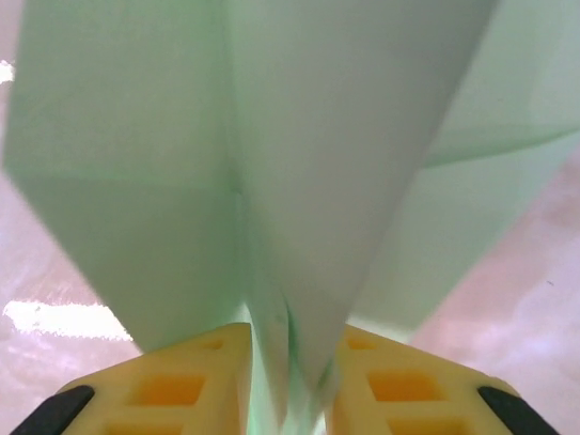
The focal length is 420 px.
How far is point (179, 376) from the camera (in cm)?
7.0
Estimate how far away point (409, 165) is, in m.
0.096
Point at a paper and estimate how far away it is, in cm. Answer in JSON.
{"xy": [225, 87], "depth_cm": 9.0}
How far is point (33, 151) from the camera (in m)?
0.086
